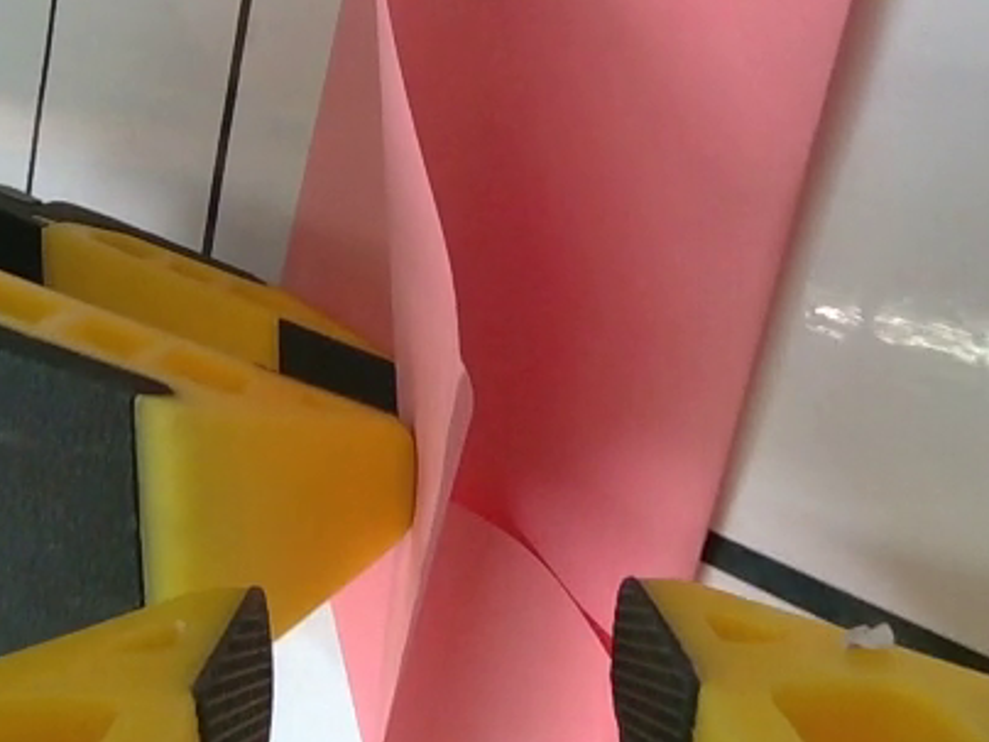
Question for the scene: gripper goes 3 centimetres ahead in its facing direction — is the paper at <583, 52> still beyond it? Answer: Yes.
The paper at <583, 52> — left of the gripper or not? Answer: No.
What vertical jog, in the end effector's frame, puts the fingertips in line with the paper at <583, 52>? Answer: 4.1 centimetres up.
